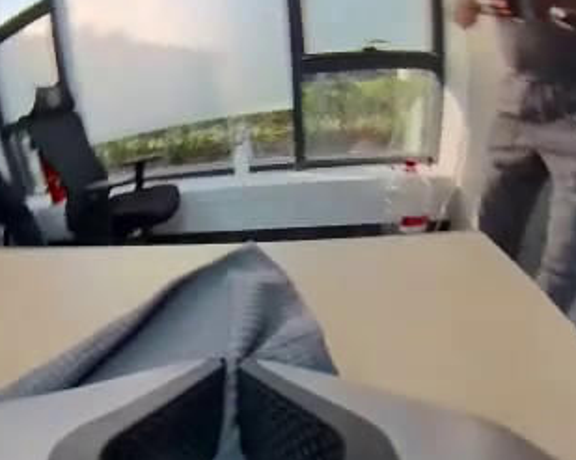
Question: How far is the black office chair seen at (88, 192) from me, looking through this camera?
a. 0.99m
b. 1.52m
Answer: a

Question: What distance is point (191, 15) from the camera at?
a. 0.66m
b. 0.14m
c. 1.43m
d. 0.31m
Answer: c

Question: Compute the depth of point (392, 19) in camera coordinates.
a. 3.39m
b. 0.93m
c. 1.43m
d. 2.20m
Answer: c

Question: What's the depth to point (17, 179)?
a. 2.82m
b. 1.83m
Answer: b

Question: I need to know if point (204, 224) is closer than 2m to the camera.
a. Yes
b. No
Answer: a

